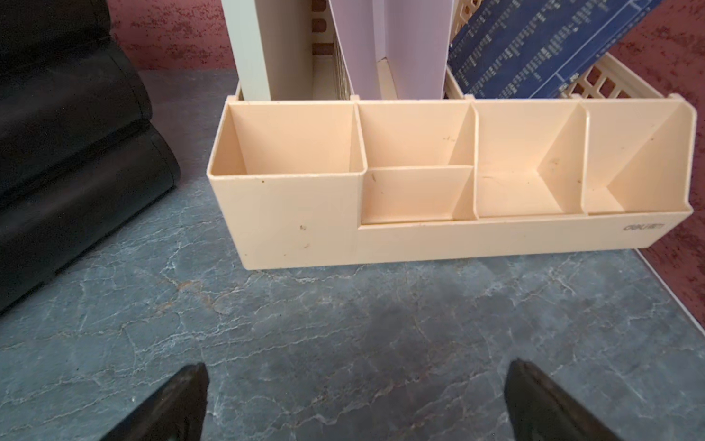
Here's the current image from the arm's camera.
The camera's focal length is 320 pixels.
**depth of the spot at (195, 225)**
~10.2 inches

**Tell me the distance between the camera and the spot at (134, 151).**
~8.9 inches

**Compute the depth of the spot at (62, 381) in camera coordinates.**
~7.4 inches

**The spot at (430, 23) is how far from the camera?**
~8.6 inches

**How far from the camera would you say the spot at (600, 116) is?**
~9.1 inches

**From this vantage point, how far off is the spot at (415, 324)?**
~8.7 inches

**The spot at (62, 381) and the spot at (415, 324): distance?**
~8.4 inches

